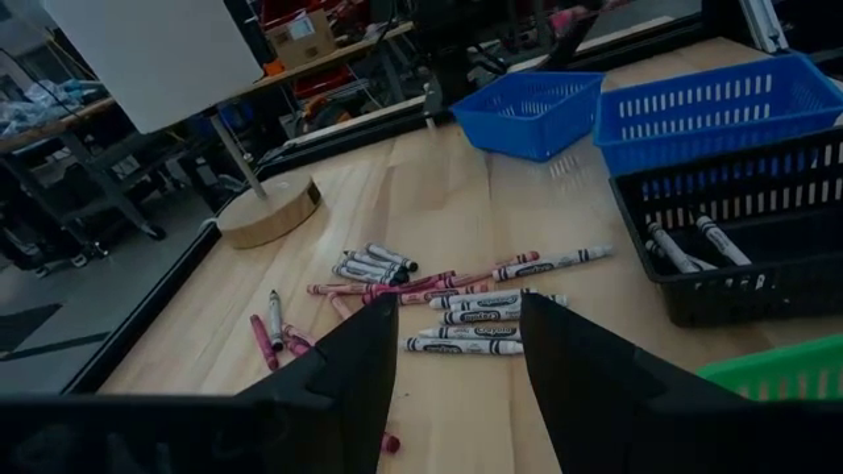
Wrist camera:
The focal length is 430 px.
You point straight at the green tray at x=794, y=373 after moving 5.2 inches right and 1.9 inches down.
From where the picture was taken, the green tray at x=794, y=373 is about 6.3 inches away.
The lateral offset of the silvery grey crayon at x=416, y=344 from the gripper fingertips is 0.6 inches left.
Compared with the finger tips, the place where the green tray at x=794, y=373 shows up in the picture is lower.
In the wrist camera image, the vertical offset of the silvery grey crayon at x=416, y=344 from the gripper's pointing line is 4.6 inches down.
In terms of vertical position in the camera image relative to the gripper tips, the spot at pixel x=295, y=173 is further up.
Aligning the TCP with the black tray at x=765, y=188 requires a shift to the right.
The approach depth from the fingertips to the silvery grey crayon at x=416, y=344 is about 6.3 inches.
